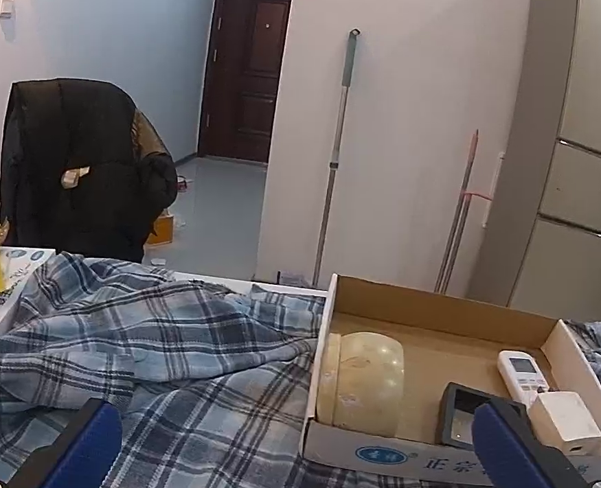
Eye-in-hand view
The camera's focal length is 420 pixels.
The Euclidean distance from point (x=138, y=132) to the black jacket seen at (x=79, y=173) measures 24 centimeters.
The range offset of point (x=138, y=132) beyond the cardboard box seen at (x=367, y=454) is 111 centimeters.
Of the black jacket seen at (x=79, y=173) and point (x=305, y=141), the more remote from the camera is point (x=305, y=141).
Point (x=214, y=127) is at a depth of 423 centimeters.
